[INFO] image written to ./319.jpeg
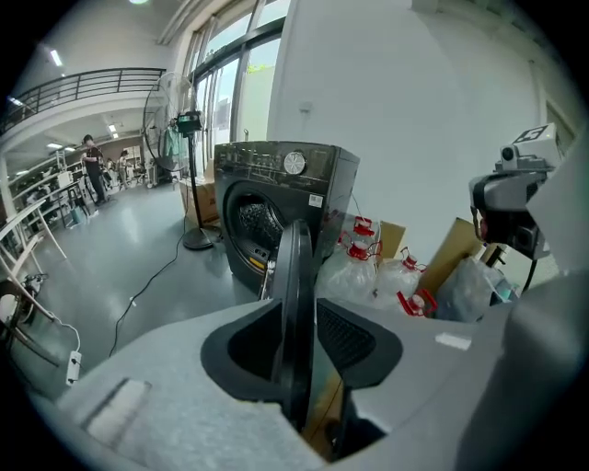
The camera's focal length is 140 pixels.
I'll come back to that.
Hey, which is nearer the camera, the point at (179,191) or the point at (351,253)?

the point at (351,253)

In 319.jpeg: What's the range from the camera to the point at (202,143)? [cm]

roughly 215.0 centimeters

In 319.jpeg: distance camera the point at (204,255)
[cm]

roughly 107.1 centimeters

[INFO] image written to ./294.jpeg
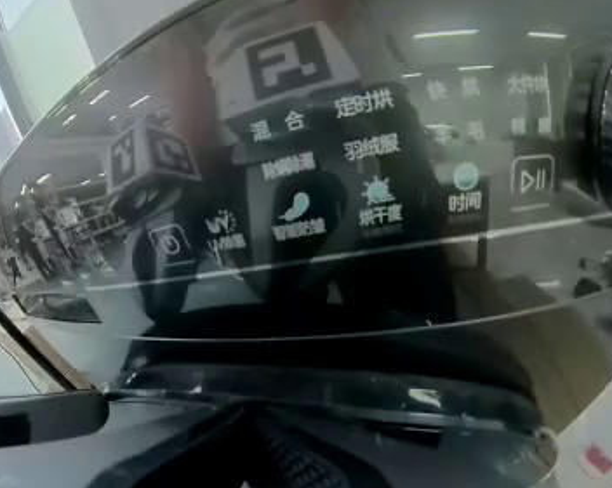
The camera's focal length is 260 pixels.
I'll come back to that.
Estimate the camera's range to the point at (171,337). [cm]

roughly 13.6 centimeters

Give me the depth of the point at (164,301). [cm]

roughly 12.5 centimeters

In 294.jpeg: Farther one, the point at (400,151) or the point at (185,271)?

the point at (185,271)

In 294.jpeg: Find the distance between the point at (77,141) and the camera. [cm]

roughly 9.1 centimeters

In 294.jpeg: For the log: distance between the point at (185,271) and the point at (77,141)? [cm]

roughly 8.3 centimeters

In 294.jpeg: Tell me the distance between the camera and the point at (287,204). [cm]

roughly 10.4 centimeters

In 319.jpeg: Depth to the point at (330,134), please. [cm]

roughly 90.7 centimeters

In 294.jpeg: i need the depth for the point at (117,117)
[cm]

roughly 9.3 centimeters

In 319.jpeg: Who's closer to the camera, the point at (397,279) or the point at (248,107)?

the point at (397,279)

